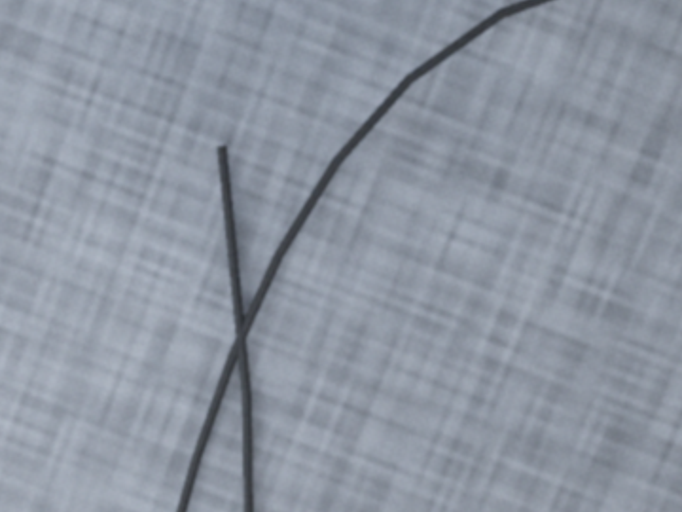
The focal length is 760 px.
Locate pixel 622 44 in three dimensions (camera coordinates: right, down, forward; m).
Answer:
(0.090, -0.068, 0.251)

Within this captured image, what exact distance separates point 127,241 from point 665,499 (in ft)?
0.654

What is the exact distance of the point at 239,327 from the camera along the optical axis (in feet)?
0.816

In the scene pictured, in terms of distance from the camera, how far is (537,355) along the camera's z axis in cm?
25.8

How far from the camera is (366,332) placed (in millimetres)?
255

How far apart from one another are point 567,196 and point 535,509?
4.14 inches

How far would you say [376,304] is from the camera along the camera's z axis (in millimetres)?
254

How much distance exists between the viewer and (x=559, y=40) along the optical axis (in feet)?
0.820

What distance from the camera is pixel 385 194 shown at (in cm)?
25.1

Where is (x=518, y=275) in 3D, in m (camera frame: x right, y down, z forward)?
(0.058, 0.006, 0.256)

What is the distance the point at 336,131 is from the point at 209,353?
0.279 ft

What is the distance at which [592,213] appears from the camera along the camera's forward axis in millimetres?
255

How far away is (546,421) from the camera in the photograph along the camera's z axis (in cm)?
26.0

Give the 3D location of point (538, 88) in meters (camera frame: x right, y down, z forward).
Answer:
(0.064, -0.054, 0.251)

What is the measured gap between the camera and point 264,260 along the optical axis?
25.1cm
